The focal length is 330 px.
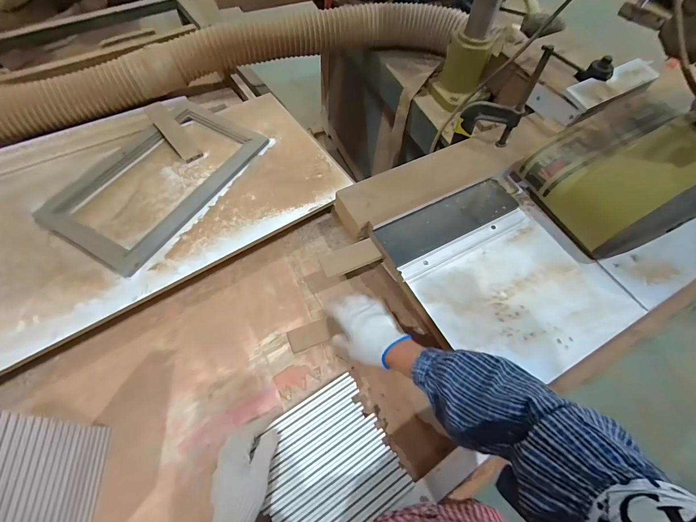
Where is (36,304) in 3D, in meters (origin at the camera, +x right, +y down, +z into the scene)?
(-0.543, 0.077, 0.582)

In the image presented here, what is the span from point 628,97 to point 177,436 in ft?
3.36

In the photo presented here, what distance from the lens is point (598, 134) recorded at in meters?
0.60

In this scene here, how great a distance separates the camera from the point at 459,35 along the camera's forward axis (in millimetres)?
772

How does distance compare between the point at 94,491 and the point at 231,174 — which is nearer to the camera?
the point at 94,491

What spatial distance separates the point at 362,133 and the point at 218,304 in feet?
3.64

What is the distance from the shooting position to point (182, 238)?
661 mm

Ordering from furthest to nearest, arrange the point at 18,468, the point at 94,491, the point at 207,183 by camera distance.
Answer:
the point at 207,183
the point at 94,491
the point at 18,468

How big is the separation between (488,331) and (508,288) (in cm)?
9.1

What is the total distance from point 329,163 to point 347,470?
1.994ft

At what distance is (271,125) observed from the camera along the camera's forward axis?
0.83 meters

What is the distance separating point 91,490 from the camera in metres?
0.48

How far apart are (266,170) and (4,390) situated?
1.993 feet

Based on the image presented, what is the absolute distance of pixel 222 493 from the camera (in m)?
0.44

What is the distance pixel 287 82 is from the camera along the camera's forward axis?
2.00 meters

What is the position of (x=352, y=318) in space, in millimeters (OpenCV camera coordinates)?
(7, 92, 533)

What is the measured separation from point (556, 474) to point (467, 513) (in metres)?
0.23

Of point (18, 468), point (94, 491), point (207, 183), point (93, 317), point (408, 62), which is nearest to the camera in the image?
point (18, 468)

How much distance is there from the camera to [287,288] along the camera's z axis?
0.68m

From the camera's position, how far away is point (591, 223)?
23.23 inches

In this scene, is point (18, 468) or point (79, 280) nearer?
point (18, 468)

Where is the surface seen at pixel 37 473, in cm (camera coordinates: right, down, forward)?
(-37.1, 25.3, 39.9)

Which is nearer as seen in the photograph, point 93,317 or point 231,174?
point 93,317
